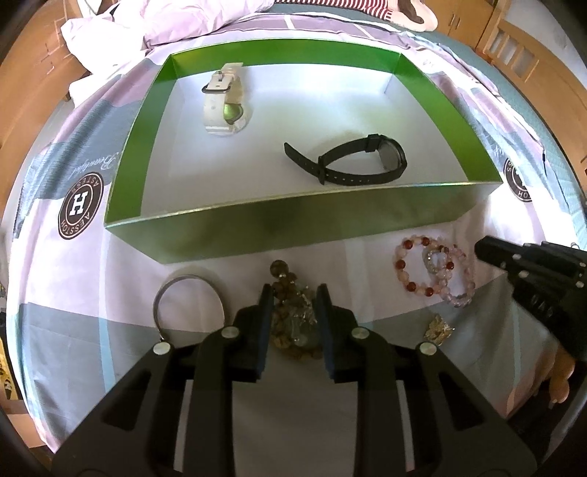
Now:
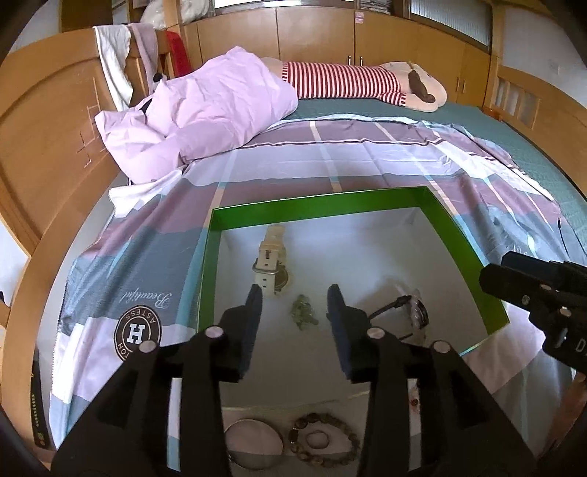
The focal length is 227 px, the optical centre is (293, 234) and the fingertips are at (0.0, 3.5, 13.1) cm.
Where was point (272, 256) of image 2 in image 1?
[225, 79]
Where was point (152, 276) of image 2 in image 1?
[102, 143]
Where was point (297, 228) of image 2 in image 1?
[260, 77]
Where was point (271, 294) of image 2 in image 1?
[222, 121]
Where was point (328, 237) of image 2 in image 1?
[294, 91]
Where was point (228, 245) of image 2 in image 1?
[182, 96]
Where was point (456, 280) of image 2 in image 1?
[438, 143]
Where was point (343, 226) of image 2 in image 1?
[312, 83]
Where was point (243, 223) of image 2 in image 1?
[200, 68]
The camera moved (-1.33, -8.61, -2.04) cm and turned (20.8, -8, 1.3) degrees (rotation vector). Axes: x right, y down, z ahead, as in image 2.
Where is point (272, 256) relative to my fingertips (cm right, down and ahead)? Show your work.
Same point in image 1: (225, 79)
Lens distortion: too large to triangulate
Estimated depth ≈ 21.3 cm
Right of the camera = (x − centre x) × depth ÷ focal length = (272 − 293) × 21.3 ÷ 227 = -2.0 cm
Down from the camera = (y − centre y) × depth ÷ focal length = (256 − 234) × 21.3 ÷ 227 = 2.1 cm
Offset = (right, down, depth) − fingertips = (-2.0, 2.1, 21.3) − (0.0, 3.5, 13.1) = (-2.0, -1.4, 8.2) cm
Between the fingers? no
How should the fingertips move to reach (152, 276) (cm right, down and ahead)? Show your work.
Same point in image 1: (102, 143)
Lens distortion: too large to triangulate
Estimated depth ≈ 26.8 cm
Right of the camera ≈ -19.7 cm
Down from the camera ≈ 5.9 cm
Offset = (right, down, depth) − fingertips = (-19.7, 5.9, 26.8) − (0.0, 3.5, 13.1) = (-19.7, 2.4, 13.7) cm
Between the fingers? no
